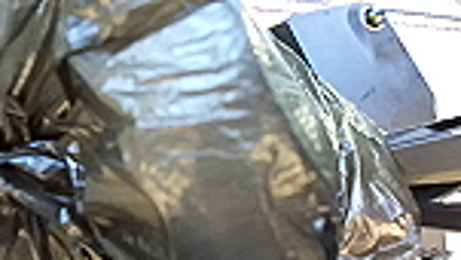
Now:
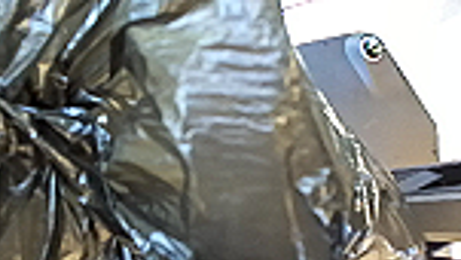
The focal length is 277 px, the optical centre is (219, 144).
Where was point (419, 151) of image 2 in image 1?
[414, 116]
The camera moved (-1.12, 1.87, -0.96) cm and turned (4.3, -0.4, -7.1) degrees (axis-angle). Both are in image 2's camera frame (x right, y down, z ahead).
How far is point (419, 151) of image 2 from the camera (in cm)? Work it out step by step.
Match in image 1: (414, 116)
Lens distortion: small
With the camera's turn undone = (414, 116) rotated by (-4.3, 0.4, 7.1) degrees = (417, 161)
Parallax in y = 161 - 151 = 10 px
Pixels from centre = 161 - 144 = 17 px
Depth = (focal length * move down - pixels from centre * move ahead) / parallax = (277 * 1.87 - 17 * (-0.96)) / 10 = (517.99 - (-16.32)) / 10 = 534.31 / 10 = 53.4 cm
